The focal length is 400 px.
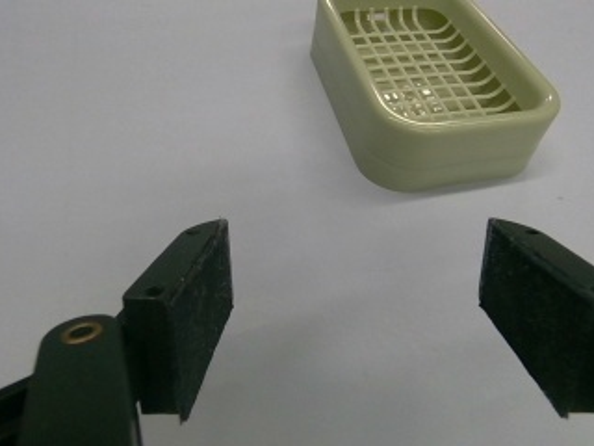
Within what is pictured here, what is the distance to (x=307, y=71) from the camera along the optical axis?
22.0 cm

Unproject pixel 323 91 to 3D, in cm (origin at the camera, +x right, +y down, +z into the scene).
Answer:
(1.4, -6.9, 21.1)

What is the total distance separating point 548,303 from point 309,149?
0.129 meters

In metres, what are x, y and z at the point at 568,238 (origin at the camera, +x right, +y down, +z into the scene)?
(0.113, 0.007, 0.161)

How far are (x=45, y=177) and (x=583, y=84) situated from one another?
28.4 centimetres

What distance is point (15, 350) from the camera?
0.422 feet

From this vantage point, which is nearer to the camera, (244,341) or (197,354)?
(197,354)

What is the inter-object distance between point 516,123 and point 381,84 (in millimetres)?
65

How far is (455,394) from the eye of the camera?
0.408 ft

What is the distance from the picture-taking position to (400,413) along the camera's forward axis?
12.1 centimetres

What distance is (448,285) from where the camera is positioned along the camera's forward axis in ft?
0.482

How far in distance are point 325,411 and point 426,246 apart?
0.240 feet

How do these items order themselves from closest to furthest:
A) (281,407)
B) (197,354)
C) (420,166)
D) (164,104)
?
(197,354) < (281,407) < (420,166) < (164,104)

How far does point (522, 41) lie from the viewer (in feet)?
0.821

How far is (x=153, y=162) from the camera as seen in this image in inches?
6.98

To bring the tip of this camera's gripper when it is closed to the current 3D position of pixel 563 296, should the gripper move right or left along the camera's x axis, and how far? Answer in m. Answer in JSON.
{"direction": "right", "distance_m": 0.033}

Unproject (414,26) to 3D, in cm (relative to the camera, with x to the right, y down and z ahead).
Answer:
(6.7, -11.1, 22.5)

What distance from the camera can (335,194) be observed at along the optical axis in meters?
0.170

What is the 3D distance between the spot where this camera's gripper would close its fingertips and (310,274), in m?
0.038

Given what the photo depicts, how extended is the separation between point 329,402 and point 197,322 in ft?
0.207

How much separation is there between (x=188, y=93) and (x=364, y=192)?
104 mm

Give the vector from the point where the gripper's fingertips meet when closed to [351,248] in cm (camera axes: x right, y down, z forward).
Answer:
(0.6, 0.2, 4.2)

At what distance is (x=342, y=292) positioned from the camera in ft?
0.472

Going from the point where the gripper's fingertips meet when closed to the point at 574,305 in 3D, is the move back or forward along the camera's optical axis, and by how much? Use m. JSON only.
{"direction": "back", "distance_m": 0.045}

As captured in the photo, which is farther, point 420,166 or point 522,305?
point 420,166

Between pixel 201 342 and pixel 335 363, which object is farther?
pixel 335 363

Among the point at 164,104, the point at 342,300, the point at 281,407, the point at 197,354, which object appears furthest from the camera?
the point at 164,104
